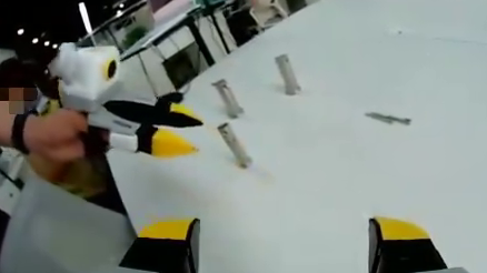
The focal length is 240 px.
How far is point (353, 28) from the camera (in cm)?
54.9
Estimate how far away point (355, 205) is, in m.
0.193
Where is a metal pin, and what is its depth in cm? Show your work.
Location: (234, 108)
Edges: (219, 80), (237, 116)
Span in pixels = sqrt((237 - 219)^2 + (116 - 80)^2) = 40 px
Physical span: about 6.7 cm
Depth = focal length * physical span / span in pixels = 240 * 6.7 / 40 = 40.2 cm
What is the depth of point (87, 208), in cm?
23.6
